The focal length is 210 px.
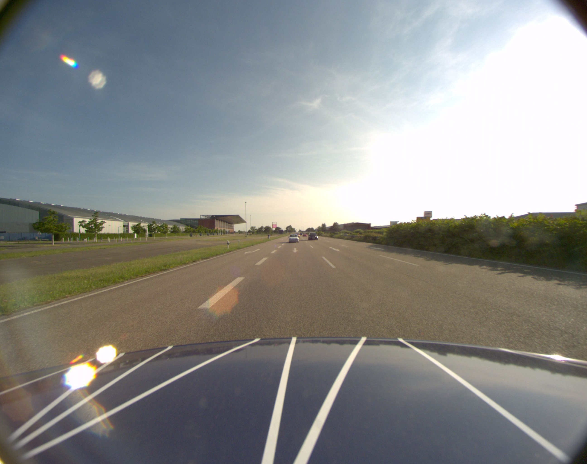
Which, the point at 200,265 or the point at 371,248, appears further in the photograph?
the point at 371,248

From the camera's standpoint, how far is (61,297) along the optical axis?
227 inches

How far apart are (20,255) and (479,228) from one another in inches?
1680

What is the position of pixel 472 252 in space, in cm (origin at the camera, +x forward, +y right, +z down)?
(1050, 905, 95)

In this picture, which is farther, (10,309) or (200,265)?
(200,265)

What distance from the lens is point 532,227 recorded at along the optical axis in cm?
866

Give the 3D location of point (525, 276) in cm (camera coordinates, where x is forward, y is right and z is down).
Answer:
(678, 761, 138)

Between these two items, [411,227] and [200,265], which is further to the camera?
[411,227]

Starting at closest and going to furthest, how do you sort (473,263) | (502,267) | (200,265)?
(502,267) < (473,263) < (200,265)

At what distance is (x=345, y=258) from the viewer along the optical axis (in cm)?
1281

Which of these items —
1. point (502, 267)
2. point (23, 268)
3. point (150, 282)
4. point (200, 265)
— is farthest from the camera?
point (23, 268)

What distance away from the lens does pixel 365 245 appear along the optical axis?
22362mm

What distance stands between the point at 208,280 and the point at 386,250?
14.0m

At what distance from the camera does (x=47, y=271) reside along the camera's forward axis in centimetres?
1582

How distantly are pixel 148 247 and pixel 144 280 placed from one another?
112ft

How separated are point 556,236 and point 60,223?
59.2 m

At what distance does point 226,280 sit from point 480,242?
1278 cm

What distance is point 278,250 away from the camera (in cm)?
1954

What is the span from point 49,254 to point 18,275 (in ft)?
47.9

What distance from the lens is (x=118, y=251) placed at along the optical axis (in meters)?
29.2

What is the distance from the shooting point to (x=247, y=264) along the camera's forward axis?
11.2m

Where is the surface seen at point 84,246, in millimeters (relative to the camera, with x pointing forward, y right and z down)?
(35570, -36199, 2089)

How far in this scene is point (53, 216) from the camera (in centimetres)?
3605
